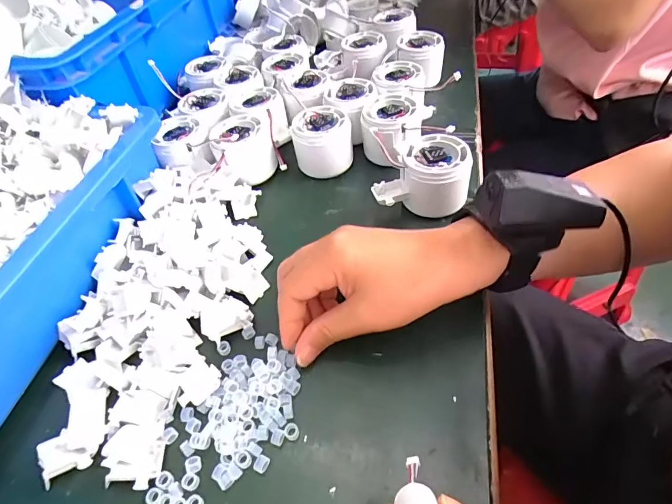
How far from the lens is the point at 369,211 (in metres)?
0.39

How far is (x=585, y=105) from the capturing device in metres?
0.63

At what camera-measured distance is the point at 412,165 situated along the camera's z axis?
1.096ft

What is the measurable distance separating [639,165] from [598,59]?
15.07 inches

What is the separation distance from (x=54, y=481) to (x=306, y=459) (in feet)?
0.50

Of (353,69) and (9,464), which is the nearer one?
(9,464)

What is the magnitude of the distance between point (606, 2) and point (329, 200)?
413 millimetres

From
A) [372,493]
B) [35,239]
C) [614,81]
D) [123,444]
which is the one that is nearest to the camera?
[372,493]

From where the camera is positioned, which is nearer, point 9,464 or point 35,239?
point 9,464

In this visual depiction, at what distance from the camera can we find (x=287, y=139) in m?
0.42

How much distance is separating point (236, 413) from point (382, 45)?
0.45 m

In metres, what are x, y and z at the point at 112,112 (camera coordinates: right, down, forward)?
(-0.192, -0.120, 0.353)

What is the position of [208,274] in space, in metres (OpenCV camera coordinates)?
(-0.097, 0.018, 0.314)

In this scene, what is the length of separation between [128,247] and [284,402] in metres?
0.19

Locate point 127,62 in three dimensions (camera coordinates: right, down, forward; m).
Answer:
(-0.228, -0.207, 0.448)

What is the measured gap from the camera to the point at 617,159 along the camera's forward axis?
12.51 inches

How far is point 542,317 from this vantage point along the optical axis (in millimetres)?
456

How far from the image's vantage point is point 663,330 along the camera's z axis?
3.601ft

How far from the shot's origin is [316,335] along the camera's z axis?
0.27m

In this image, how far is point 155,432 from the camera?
0.26 m

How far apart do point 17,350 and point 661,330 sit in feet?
4.49

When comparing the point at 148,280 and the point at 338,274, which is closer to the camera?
the point at 338,274

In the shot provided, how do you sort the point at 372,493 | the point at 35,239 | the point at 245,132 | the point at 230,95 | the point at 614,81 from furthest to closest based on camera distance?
the point at 614,81 > the point at 230,95 > the point at 245,132 > the point at 35,239 > the point at 372,493
